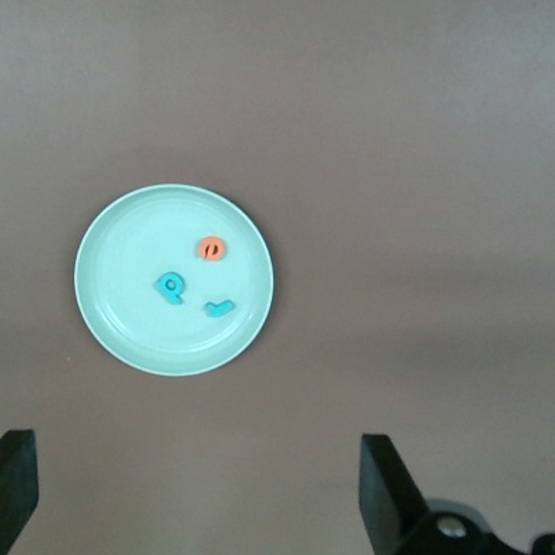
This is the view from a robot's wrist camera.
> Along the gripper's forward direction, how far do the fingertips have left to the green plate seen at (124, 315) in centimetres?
41.0 centimeters
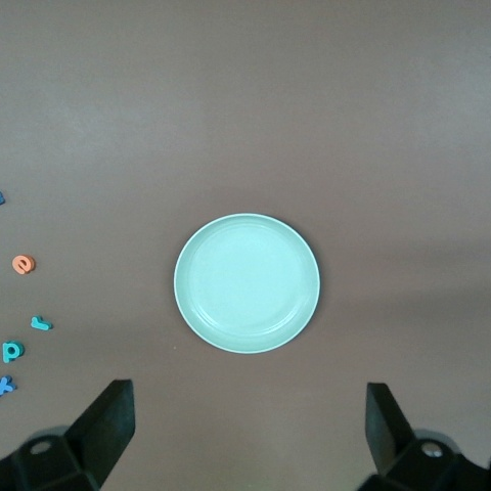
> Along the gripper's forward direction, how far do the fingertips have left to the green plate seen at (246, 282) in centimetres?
39.5 centimeters
